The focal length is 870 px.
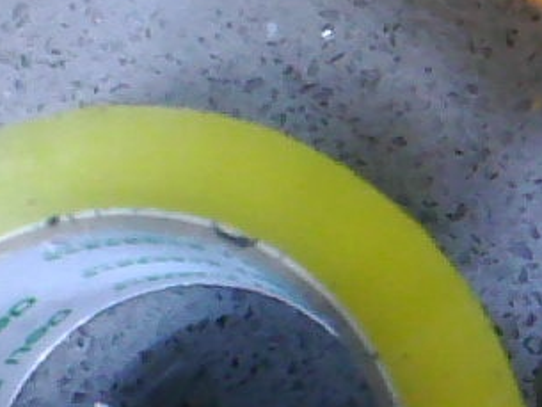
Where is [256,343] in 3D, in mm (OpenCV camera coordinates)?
(-3, 26, 160)

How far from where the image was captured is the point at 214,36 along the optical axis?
0.573 feet

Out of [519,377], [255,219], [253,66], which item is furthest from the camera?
[253,66]

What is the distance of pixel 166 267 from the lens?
141 millimetres

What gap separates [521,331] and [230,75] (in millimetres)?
74

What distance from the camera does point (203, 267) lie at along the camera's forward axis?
0.461ft

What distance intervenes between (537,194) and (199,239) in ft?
0.238

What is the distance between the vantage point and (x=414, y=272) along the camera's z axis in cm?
10.8

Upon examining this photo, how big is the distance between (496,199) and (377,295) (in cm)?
6.0

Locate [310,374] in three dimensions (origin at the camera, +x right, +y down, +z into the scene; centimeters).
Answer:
(0.7, 3.1, 15.7)

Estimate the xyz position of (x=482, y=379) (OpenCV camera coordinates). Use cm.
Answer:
(2.5, 2.1, 10.3)

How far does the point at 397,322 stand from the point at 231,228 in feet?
0.080

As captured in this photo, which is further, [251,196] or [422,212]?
[422,212]

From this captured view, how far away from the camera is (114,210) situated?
116 mm

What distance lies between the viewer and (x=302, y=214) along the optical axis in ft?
0.369

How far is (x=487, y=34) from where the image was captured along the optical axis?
16.6 cm

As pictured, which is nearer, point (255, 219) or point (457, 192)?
point (255, 219)

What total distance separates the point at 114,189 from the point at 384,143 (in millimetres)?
64

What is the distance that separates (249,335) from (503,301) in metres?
0.047

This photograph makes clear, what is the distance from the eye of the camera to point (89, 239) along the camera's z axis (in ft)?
0.395

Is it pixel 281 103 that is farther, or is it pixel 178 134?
pixel 281 103

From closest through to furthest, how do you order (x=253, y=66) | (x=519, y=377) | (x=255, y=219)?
(x=255, y=219), (x=519, y=377), (x=253, y=66)

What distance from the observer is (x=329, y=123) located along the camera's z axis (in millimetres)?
167
